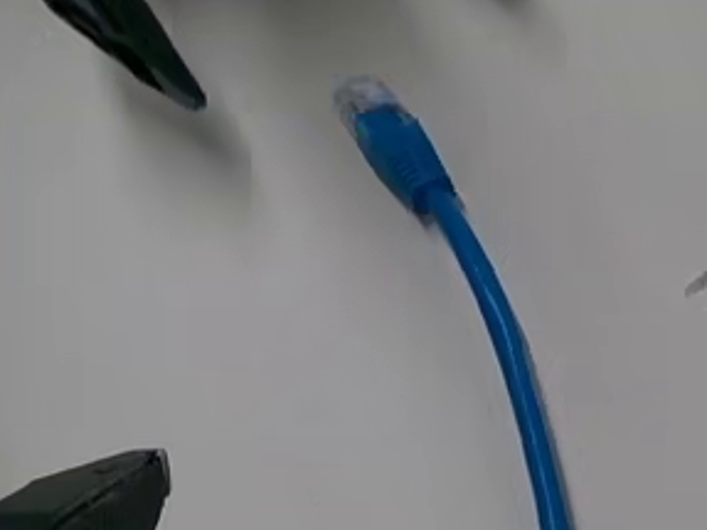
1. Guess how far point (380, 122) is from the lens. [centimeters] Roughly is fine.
About 21 centimeters.
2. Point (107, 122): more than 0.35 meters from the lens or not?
No.
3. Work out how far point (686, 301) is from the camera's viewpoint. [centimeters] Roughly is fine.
About 18 centimeters.
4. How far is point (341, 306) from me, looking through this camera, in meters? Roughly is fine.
About 0.20 meters.
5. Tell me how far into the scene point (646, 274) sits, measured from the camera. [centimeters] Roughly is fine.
About 19 centimeters.
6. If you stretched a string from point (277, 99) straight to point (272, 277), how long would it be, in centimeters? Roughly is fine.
About 5 centimeters.
